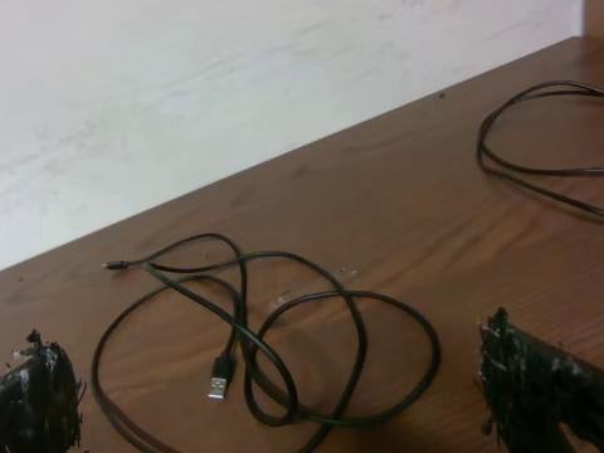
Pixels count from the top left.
**Question:** Who's farther from the camera here, the point at column 303, row 162 or the point at column 565, row 264?
**Answer:** the point at column 303, row 162

**Question:** Between the point at column 521, row 52 and the point at column 565, row 264, how far is it?
**Answer:** approx. 17.9 inches

**Question:** Less than 20 inches between the lens and the point at column 224, row 346?
**Answer:** yes

**Question:** Quick one: depth of the point at column 521, row 52?
**Answer:** approx. 24.9 inches

